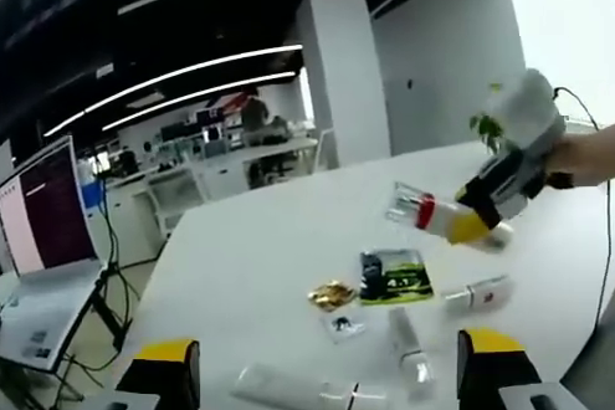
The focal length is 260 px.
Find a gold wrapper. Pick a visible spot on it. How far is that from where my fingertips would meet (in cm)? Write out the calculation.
Where the fingertips would meet: at (321, 316), depth ≈ 12.4 cm
Gold wrapper: at (333, 295), depth ≈ 42.5 cm
Forward = object depth − fingertip depth = 42.5 − 12.4 = 30.1 cm
Right of the fingertips ≈ 1.4 cm
Down from the fingertips ≈ 8.2 cm
Total distance = √(forward² + right² + down²) = √(30.1² + 1.4² + 8.2²) = 31.2 cm
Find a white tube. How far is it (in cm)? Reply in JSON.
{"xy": [354, 401], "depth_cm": 21.5}
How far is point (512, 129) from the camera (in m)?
0.193
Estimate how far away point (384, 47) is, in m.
3.341
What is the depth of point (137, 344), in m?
0.344
